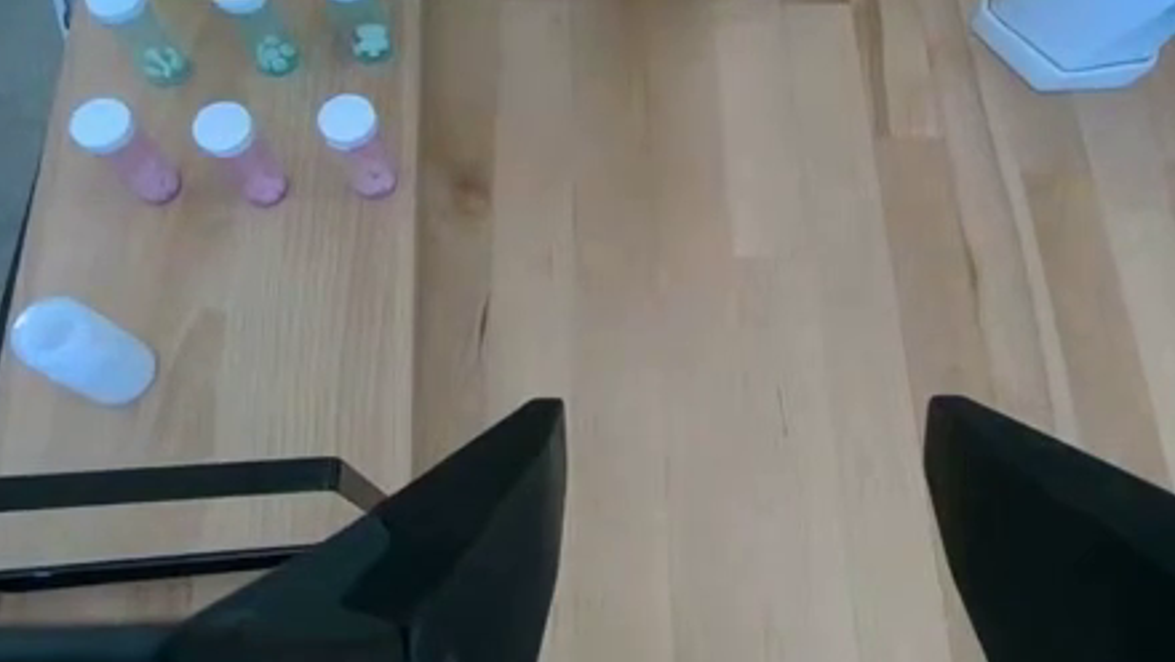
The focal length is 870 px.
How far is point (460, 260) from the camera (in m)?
0.500
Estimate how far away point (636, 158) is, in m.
0.535
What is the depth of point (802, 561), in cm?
44.8
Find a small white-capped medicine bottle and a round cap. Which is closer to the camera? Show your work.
Small white-capped medicine bottle: at (70, 340), depth ≈ 36.1 cm
Round cap: at (225, 121), depth ≈ 40.1 cm
Compare the depths: 36.1 < 40.1
Answer: small white-capped medicine bottle
